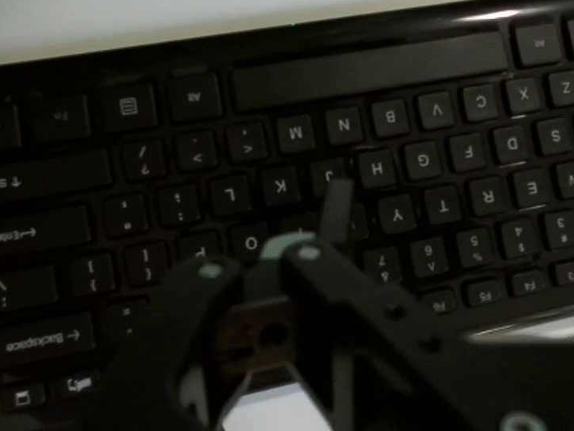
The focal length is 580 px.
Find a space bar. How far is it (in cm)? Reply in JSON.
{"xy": [362, 71], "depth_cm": 23.5}
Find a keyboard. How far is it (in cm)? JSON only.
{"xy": [65, 173], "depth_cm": 21.7}
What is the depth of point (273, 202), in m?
0.227
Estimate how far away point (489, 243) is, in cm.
23.5
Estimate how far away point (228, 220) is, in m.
0.227
